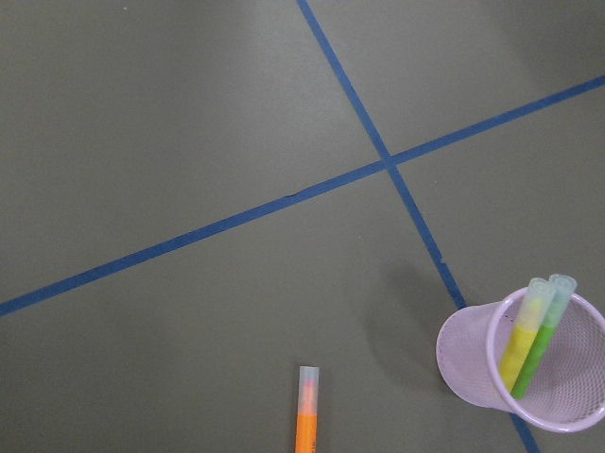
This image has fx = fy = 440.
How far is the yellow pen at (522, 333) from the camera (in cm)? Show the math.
Actual span ~ 1.5 cm
Opposite edges: (512, 329), (534, 338)
Span in the image = sqrt((534 - 512)**2 + (338 - 329)**2) = 24 px
Depth = focal length * actual span / span in the image = 440 * 1.5 / 24 = 27.5 cm
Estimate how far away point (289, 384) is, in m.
0.354
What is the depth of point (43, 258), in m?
0.365
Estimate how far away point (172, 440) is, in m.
0.338
